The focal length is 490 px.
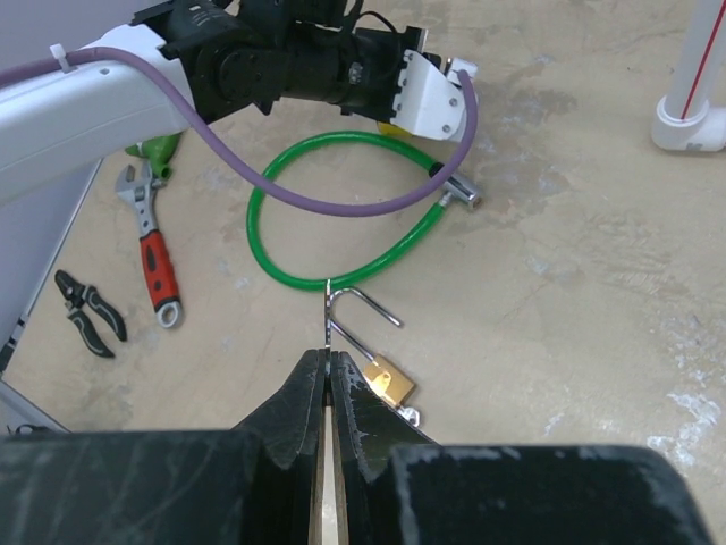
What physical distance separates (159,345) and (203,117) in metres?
0.333

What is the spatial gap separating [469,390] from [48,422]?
1.736 ft

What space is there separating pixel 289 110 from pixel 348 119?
0.282 ft

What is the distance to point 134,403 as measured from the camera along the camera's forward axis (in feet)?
1.836

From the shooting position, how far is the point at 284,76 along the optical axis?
351 millimetres

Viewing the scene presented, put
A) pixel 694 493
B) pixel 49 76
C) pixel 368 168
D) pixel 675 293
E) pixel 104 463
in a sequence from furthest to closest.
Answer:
pixel 368 168
pixel 675 293
pixel 694 493
pixel 49 76
pixel 104 463

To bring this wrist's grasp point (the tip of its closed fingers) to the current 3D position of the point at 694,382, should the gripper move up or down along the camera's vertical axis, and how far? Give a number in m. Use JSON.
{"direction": "down", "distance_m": 0.054}

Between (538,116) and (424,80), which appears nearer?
(424,80)

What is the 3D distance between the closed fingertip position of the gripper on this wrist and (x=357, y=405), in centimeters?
5.3

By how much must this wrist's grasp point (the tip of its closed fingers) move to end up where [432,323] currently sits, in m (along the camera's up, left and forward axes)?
(-0.019, -0.074, 0.313)

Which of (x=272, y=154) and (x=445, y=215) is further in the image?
(x=272, y=154)

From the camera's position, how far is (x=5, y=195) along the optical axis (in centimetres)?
27.1

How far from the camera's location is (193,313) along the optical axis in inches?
22.22

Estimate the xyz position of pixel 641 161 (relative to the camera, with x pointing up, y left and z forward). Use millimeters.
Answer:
(95, -239, 436)

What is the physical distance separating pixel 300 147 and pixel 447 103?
0.234 metres

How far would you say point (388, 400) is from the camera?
1.456 feet

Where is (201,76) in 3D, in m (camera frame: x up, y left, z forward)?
(0.125, 0.104, 0.311)

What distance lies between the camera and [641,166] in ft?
1.427

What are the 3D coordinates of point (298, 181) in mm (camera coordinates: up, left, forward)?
(104, 74, 563)

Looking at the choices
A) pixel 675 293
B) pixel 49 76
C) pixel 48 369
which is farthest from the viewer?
pixel 48 369

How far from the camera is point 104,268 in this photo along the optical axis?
2.104 feet

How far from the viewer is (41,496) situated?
2.9 centimetres

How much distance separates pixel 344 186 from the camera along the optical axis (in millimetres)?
539

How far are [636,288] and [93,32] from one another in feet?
2.568

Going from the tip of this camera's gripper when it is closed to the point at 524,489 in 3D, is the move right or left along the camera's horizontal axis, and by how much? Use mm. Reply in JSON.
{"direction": "right", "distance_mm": 21}

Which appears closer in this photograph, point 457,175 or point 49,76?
point 49,76

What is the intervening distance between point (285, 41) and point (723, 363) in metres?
0.394
